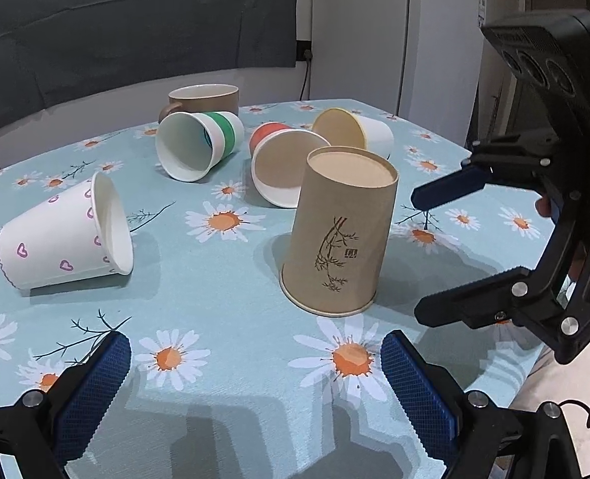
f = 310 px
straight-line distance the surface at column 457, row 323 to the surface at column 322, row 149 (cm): 14.6
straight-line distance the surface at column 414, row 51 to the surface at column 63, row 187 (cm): 89.9
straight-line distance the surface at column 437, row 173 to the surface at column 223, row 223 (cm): 29.8
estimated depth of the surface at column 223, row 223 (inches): 10.0
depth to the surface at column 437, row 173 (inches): 15.3
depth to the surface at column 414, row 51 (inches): 28.6
